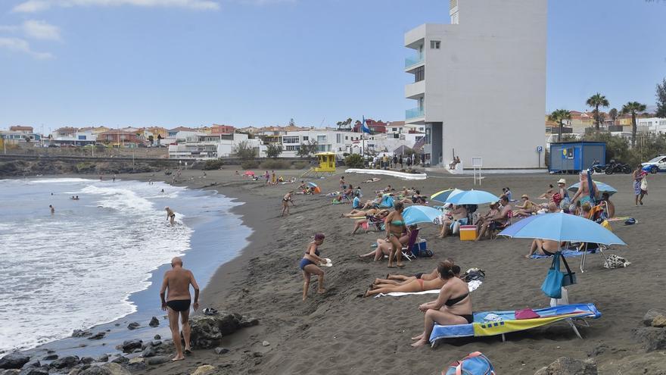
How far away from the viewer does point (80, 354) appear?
8992 mm

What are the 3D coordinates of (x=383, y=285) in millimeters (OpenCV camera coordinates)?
(858, 1665, 9547)

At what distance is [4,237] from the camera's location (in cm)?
2412

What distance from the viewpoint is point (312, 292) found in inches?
430

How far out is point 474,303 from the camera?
8.18 metres

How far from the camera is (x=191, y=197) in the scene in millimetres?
45094

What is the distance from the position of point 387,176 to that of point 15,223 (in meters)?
22.2

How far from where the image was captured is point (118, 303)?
12.3 metres

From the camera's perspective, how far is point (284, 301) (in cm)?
1067

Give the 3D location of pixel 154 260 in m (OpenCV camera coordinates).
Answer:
(-5.53, 2.28, 17.36)

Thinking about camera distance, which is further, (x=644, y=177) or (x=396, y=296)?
(x=644, y=177)

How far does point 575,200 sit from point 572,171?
23886 millimetres

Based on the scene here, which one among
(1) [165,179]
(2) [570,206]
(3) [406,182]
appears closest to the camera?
(2) [570,206]

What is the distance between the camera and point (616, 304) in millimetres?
7055

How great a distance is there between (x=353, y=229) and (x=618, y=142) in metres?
32.8

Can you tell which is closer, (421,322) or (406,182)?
(421,322)

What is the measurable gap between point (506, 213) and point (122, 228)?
61.1 feet

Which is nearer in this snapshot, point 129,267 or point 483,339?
point 483,339

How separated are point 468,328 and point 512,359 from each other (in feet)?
2.48

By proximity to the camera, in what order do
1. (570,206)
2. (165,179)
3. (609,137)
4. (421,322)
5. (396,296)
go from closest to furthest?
(421,322) < (396,296) < (570,206) < (609,137) < (165,179)

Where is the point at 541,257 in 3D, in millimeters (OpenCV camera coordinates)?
(3922, 1324, 10531)

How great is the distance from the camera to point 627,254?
10039 mm

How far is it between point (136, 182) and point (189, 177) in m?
7.77
